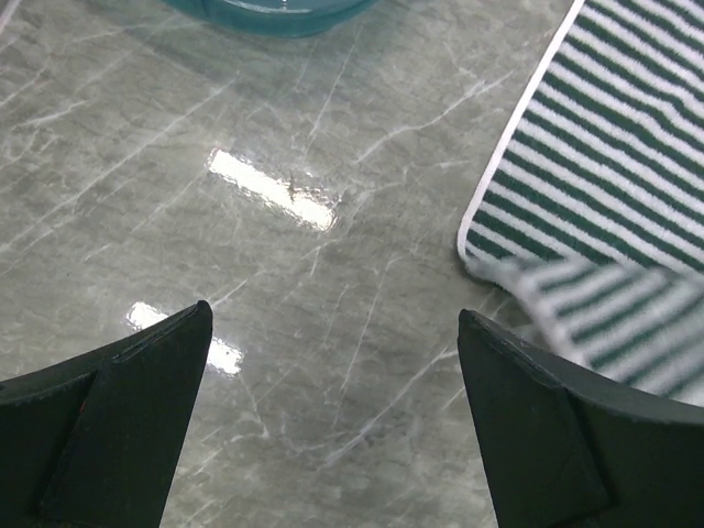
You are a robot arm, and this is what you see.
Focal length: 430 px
Query: Give me the range from the camera to pixel (164, 334). I need it in centimetres. Just the number.
Result: 11
Query: Range to pixel (55, 87), in centimetres? Just the number.
Result: 26
Query: Is pixel (364, 221) out past 67 centimetres from the camera?
Result: No
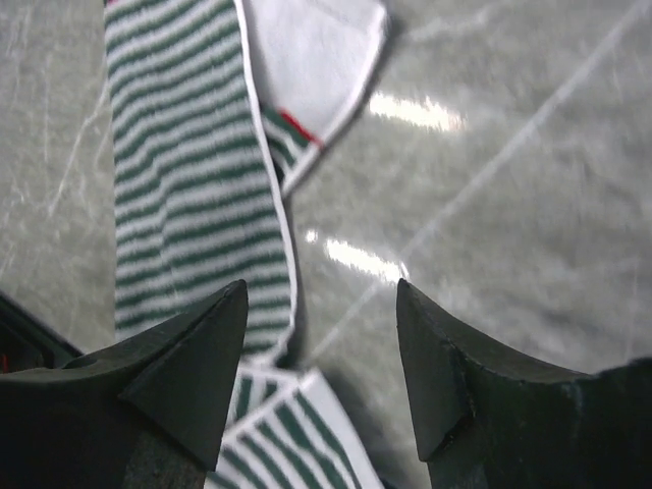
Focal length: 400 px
Query: Give me the range from the camera to pixel (78, 200). I need it in centimetres. Just the number.
Result: 37
Query: Range to pixel (546, 278), in centimetres? Just the number.
Result: 21
Query: Is pixel (64, 349) out past 100 centimetres from the camera?
Result: No
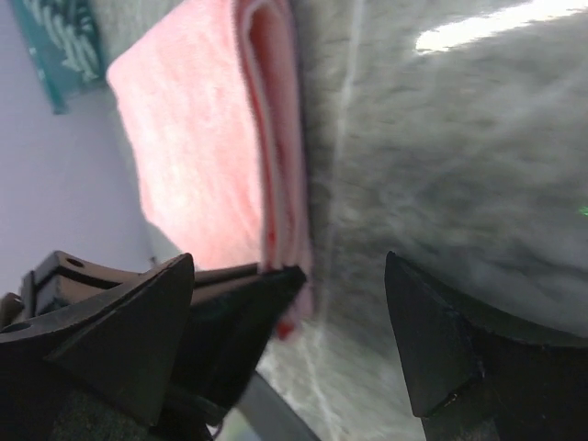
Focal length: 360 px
Query: Give me the range from the camera to pixel (261, 343). I need it in centimetres. Just the number.
Result: 19
Query: Range to pixel (349, 158), in centimetres? Just the number.
Result: 15
Query: Is pixel (551, 246) out past 4 centimetres from the camera?
Result: Yes
